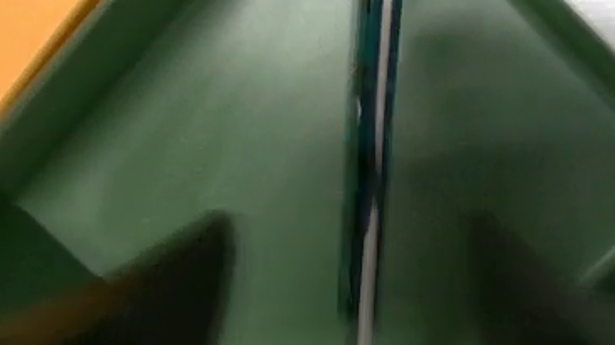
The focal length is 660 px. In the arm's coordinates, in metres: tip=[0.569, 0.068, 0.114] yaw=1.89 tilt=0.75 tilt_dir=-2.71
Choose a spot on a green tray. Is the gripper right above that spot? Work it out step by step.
Green tray: pixel (193, 99)
Going straight down, the gripper lands at: (389, 160)
Offset right in the picture ≈ -0.074 m
Offset up in the picture ≈ 0.021 m
Picture right, in the arm's axes = (cos(yaw), sin(yaw)) = (cos(1.89), sin(1.89)) = (-0.314, 0.949)
Picture up, in the arm's axes = (-sin(yaw), cos(yaw)) = (-0.949, -0.314)
Move = offset right * picture right + offset up * picture up = -0.074 * (-0.314, 0.949) + 0.021 * (-0.949, -0.314) = (0.003, -0.077) m
Goal = tip + move = (0.569, 0.068) + (0.003, -0.077) = (0.572, -0.009) m
Length of the move = sqrt(0.003^2 + (-0.077)^2) = 0.077 m
Lined up (within 0.02 m)? 0.077 >= 0.02, so no
